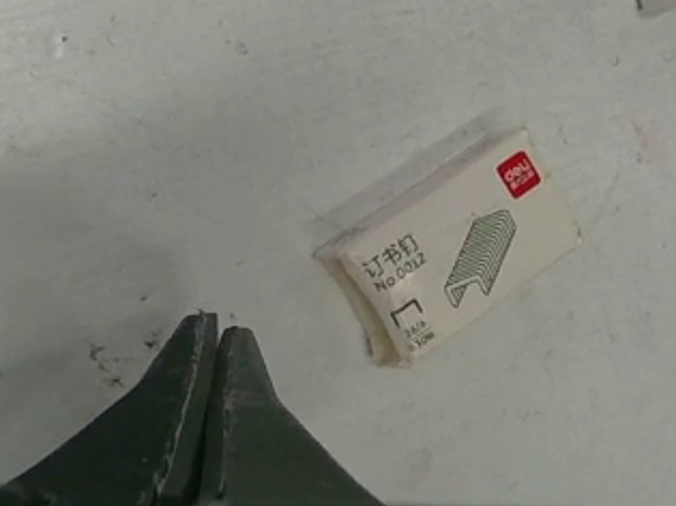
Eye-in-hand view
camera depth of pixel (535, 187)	7.5 inches
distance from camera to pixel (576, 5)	8.3 inches
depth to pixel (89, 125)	6.5 inches
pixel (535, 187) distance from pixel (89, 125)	3.8 inches
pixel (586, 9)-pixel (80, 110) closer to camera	Pixel (80, 110)
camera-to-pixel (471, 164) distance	7.4 inches
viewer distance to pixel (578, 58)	8.4 inches
